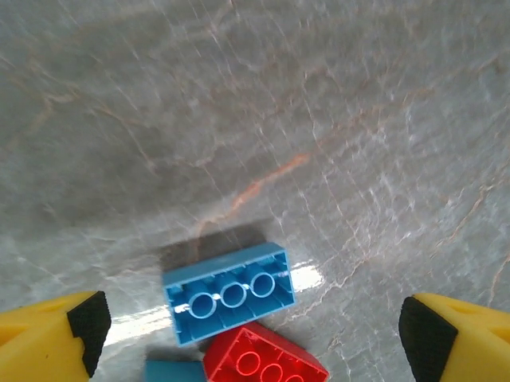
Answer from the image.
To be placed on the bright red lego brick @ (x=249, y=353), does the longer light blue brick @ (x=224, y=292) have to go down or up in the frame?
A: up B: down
B
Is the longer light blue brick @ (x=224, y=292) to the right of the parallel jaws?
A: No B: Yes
A
